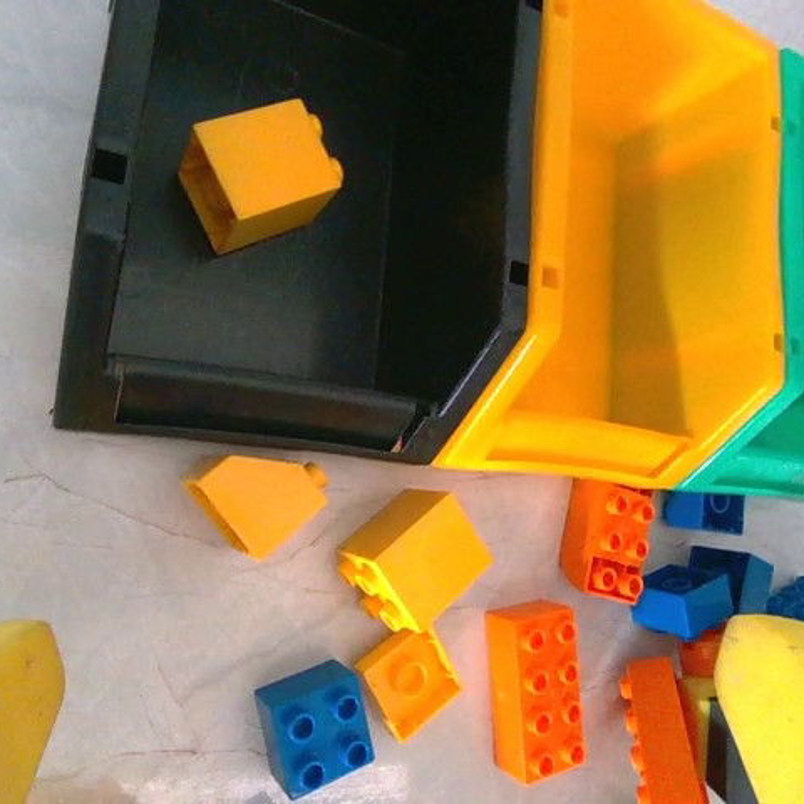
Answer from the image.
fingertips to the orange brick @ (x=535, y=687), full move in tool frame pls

Right 5.9 cm, down 13.9 cm, forward 11.3 cm.

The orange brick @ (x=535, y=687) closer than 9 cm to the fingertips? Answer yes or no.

No.

